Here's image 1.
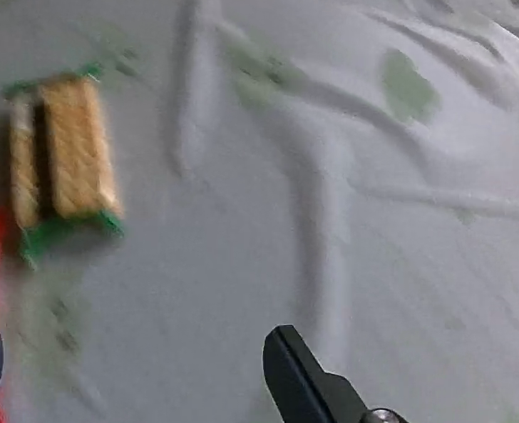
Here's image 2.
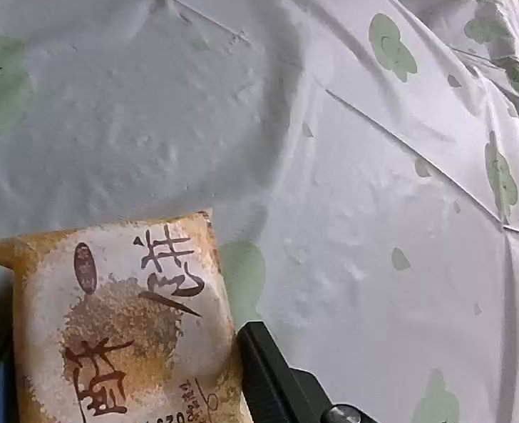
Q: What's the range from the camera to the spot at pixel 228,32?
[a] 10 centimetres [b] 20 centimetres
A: [b]
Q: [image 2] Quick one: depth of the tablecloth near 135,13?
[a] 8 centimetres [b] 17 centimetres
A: [b]
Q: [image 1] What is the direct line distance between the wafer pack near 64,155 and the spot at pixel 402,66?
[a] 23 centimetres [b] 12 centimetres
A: [a]
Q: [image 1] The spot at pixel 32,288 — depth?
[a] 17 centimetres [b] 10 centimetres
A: [a]
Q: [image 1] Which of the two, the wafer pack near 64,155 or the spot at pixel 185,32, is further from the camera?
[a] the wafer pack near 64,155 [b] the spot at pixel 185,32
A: [b]
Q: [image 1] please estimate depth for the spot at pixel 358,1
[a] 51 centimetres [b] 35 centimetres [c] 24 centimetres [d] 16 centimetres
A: [a]
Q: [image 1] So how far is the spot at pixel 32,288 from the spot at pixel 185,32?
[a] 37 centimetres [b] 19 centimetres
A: [b]
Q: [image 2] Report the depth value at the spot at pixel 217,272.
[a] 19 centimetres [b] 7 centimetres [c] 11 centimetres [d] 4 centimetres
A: [c]
